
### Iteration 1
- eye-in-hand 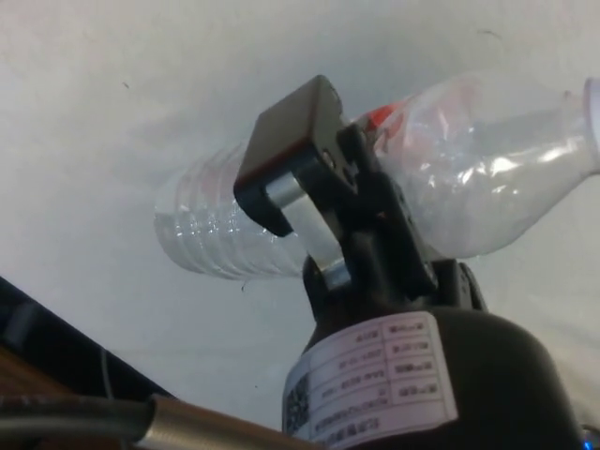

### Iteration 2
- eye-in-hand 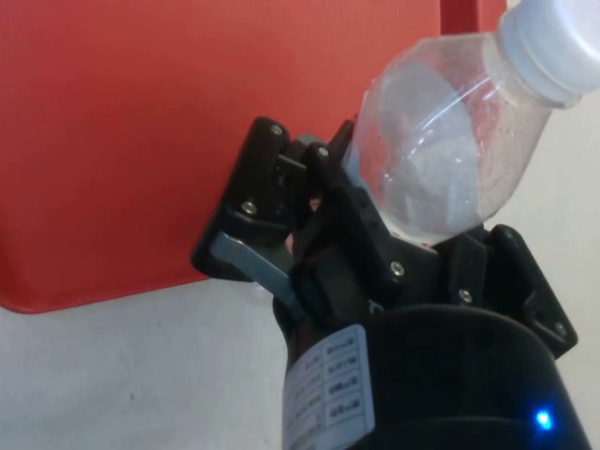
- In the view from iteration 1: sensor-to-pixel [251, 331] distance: 65.8 centimeters
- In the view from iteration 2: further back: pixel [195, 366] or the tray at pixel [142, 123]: pixel [195, 366]
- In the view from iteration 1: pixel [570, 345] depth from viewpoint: 62.9 centimeters
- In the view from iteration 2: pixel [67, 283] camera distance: 41.0 centimeters
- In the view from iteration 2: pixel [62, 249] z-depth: 39.9 centimeters
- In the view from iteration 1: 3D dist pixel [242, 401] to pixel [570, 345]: 42.2 centimeters
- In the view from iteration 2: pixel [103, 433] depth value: 46.5 centimeters
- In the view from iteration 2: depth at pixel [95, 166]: 38.3 centimeters
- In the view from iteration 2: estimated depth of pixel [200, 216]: 41.2 centimeters
